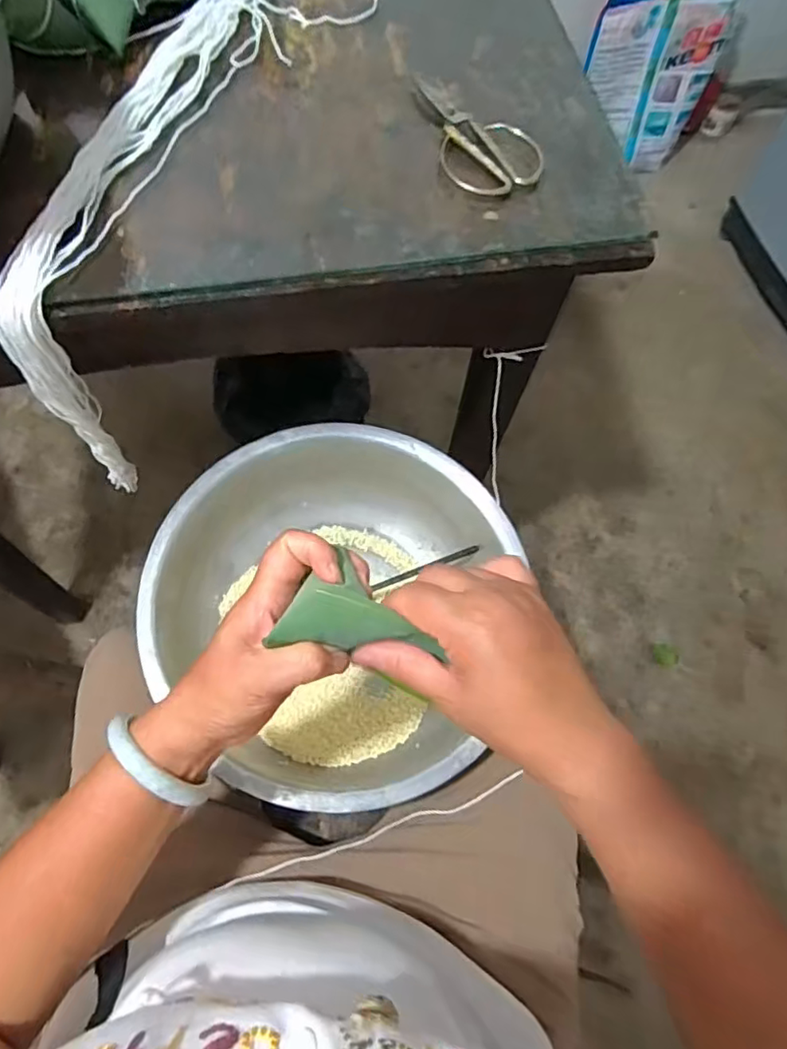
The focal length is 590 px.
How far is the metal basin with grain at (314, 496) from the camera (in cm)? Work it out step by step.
Endpoints: (146, 561), (525, 561)
Real span ≈ 38.0 cm
Apparent span = 525 - 146 = 379 px
Distance = focal length · real span / apparent span = 590 · 38.0 / 379 = 59.2 cm
